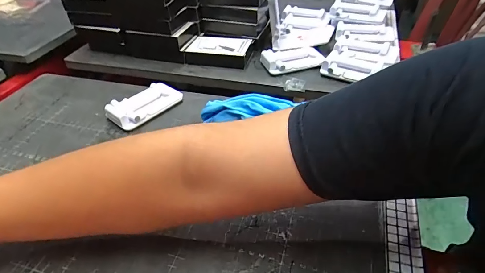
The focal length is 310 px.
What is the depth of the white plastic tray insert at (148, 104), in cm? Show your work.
Endpoints: (111, 121), (173, 88)
Physical size: about 11.0 cm
Size in pixels = sqrt((173 - 111)^2 + (121 - 88)^2) = 70 px
Distance from the camera = focal length * physical size / size in pixels = 310 * 11.0 / 70 = 48.7 cm
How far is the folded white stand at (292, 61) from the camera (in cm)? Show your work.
Endpoints: (260, 61), (325, 57)
Physical size: about 11.9 cm
Size in pixels = sqrt((325 - 260)^2 + (61 - 57)^2) = 65 px
Distance from the camera = focal length * physical size / size in pixels = 310 * 11.9 / 65 = 56.8 cm
